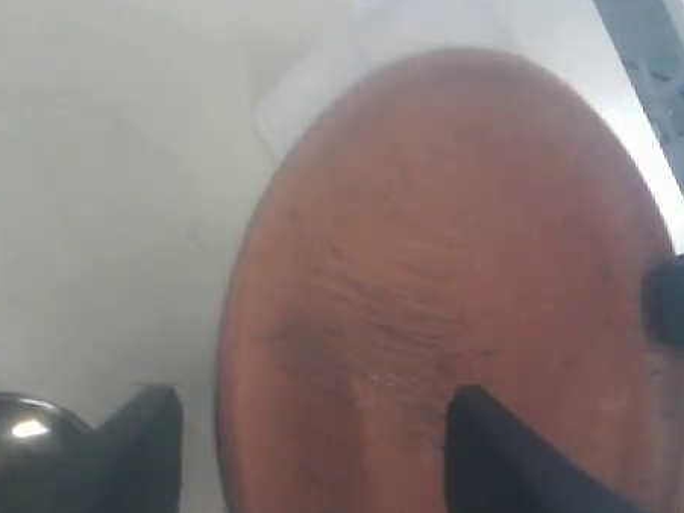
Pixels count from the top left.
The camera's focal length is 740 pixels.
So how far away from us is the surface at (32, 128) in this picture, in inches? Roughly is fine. Approximately 13 in.
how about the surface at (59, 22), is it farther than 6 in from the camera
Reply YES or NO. YES.
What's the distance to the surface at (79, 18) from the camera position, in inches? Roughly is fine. Approximately 14 in.
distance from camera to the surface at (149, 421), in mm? Approximately 96 mm.
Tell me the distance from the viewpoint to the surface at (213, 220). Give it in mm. Approximately 365 mm.
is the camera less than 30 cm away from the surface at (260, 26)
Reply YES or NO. NO.
